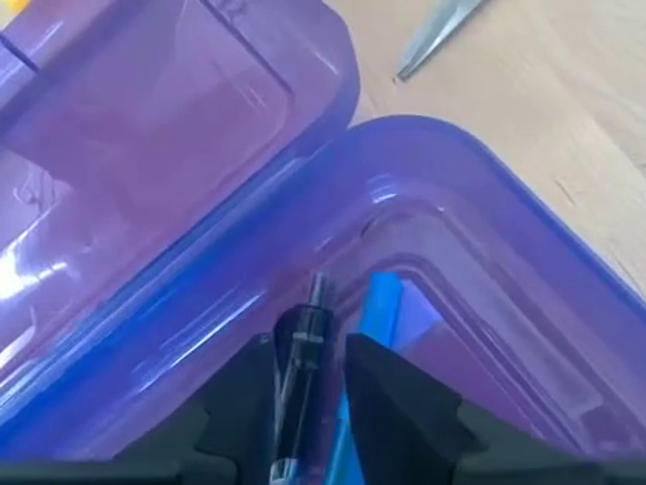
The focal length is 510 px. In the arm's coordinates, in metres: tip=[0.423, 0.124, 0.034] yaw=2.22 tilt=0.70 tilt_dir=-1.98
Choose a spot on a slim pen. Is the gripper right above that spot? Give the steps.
Slim pen: pixel (297, 365)
Going straight down, the gripper lands at: (358, 373)
Offset right in the image ≈ -0.012 m
Offset up in the image ≈ 0.002 m
Image right, in the arm's axes = (cos(yaw), sin(yaw)) = (cos(2.22), sin(2.22)) = (-0.605, 0.797)
Image up, in the arm's axes = (-sin(yaw), cos(yaw)) = (-0.797, -0.605)
Move = offset right × image right + offset up × image up = -0.012 × (-0.605, 0.797) + 0.002 × (-0.797, -0.605) = (0.006, -0.011) m
New position = tip + move = (0.423, 0.124) + (0.006, -0.011) = (0.429, 0.113) m
Length of the move = √(0.006² + (-0.011)²) = 0.013 m
Lined up (within 0.02 m)? 0.013 < 0.02, so yes
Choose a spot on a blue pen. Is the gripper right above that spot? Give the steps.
Blue pen: pixel (382, 305)
Going straight down, the gripper lands at: (358, 373)
Offset right in the image ≈ 0.008 m
Offset up in the image ≈ 0.018 m
Image right, in the arm's axes = (cos(yaw), sin(yaw)) = (cos(2.22), sin(2.22)) = (-0.605, 0.797)
Image up, in the arm's axes = (-sin(yaw), cos(yaw)) = (-0.797, -0.605)
Move = offset right × image right + offset up × image up = 0.008 × (-0.605, 0.797) + 0.018 × (-0.797, -0.605) = (-0.019, -0.005) m
New position = tip + move = (0.423, 0.124) + (-0.019, -0.005) = (0.404, 0.119) m
Length of the move = √((-0.019)² + (-0.005)²) = 0.01965 m
Lined up (within 0.02 m)? 0.01965 < 0.02, so yes
